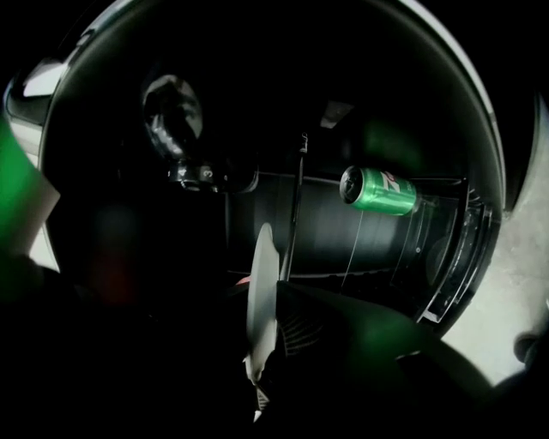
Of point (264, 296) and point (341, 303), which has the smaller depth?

point (341, 303)

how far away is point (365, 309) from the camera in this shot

52 millimetres

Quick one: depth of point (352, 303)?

59 millimetres

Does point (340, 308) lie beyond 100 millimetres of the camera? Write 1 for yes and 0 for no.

0

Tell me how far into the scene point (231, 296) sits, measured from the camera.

71 millimetres

